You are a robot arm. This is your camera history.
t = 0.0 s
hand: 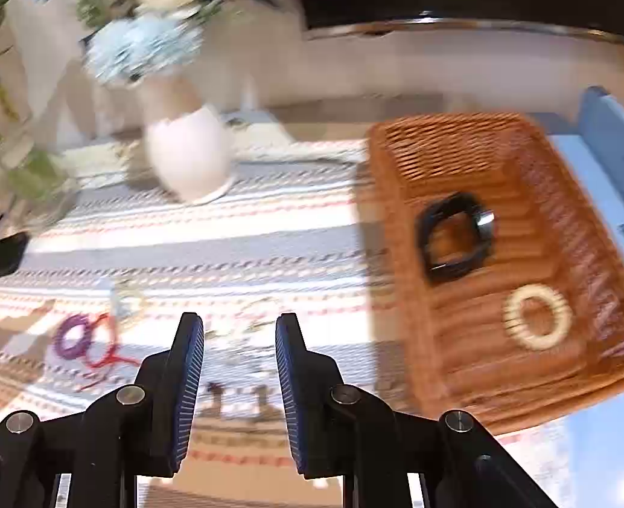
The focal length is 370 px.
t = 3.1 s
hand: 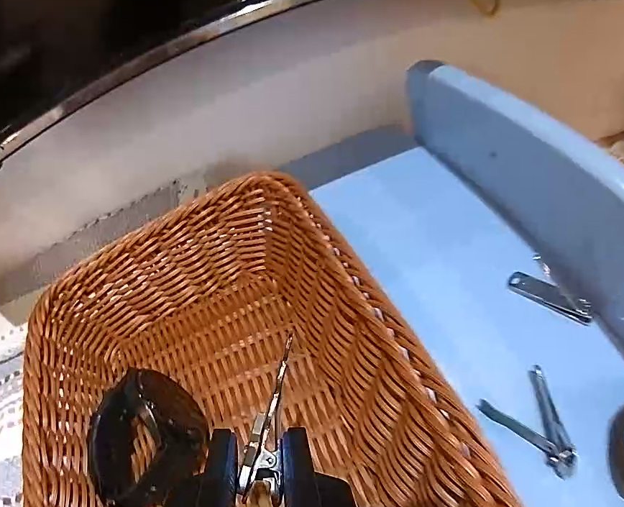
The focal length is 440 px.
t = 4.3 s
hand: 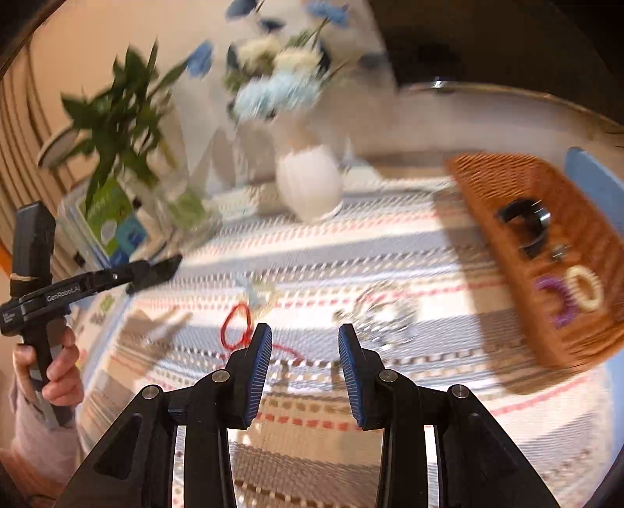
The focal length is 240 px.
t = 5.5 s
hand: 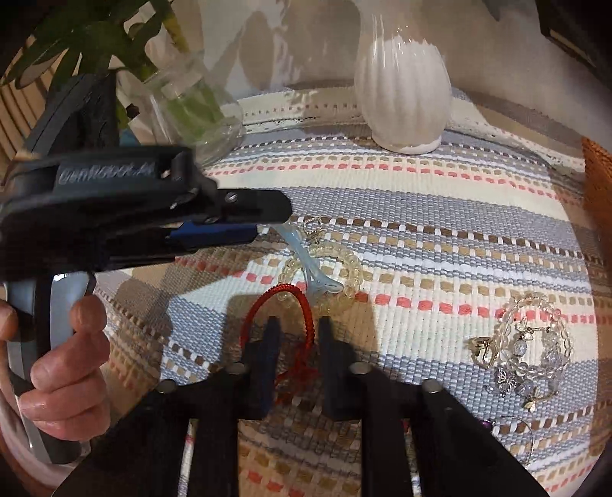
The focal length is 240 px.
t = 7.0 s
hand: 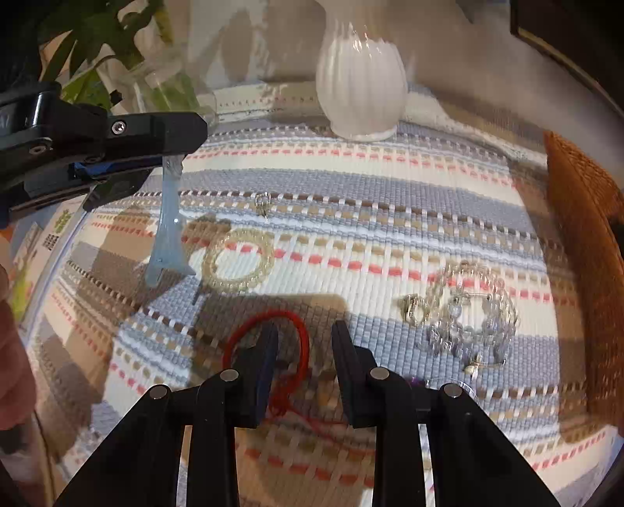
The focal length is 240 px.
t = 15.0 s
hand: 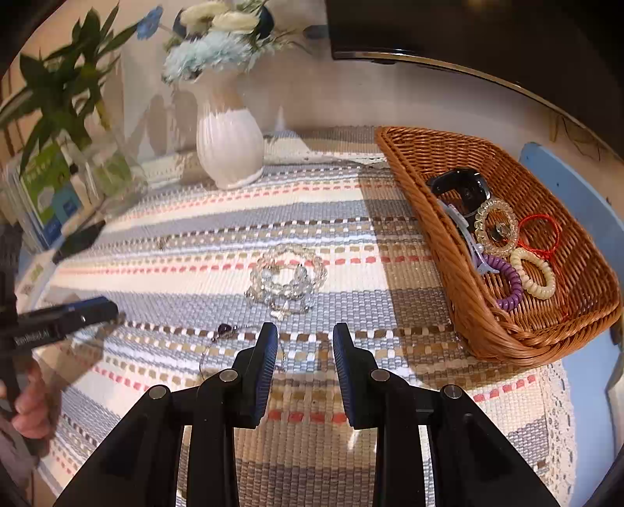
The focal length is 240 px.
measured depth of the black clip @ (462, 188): 18.6 cm
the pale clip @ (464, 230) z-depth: 14.8 cm
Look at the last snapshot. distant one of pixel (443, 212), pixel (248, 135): pixel (248, 135)
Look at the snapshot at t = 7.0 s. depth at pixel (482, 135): 20.7 cm
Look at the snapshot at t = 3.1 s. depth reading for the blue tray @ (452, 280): 26.3 cm
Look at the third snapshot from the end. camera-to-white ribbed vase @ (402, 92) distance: 13.6 cm
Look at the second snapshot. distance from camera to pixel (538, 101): 44.2 cm
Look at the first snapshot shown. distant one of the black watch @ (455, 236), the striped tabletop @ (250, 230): the striped tabletop
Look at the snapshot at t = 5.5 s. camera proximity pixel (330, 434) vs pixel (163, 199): pixel (163, 199)
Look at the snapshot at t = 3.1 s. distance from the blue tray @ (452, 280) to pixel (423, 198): 8.4 cm
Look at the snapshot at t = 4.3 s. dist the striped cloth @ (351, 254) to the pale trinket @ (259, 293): 12.2 cm
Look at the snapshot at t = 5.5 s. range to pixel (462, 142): 18.6 cm
